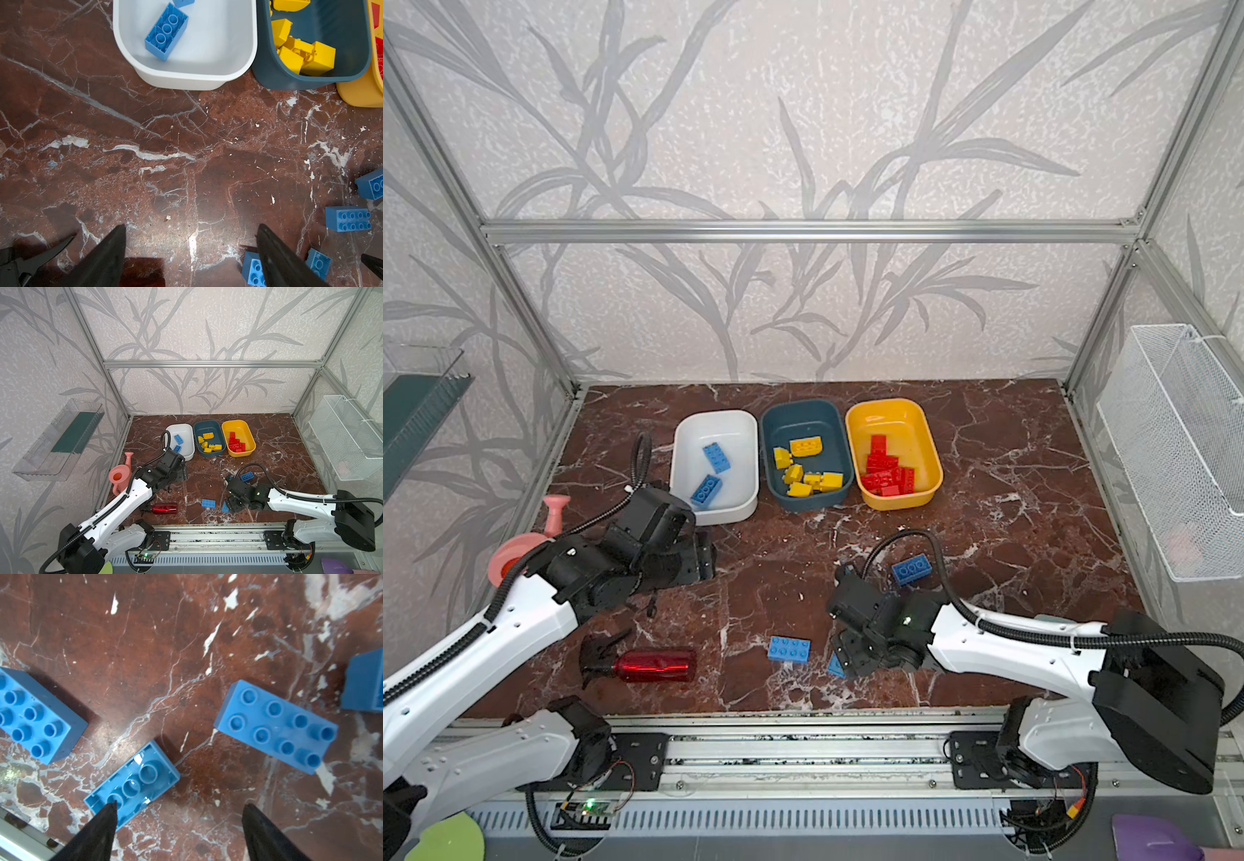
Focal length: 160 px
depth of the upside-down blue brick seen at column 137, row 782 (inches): 4.3
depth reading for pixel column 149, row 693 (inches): 4.7
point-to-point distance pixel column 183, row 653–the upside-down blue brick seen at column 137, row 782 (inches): 3.6
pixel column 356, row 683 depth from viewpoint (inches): 4.3
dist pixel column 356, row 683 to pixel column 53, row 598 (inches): 8.3
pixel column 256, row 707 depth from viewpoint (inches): 4.0
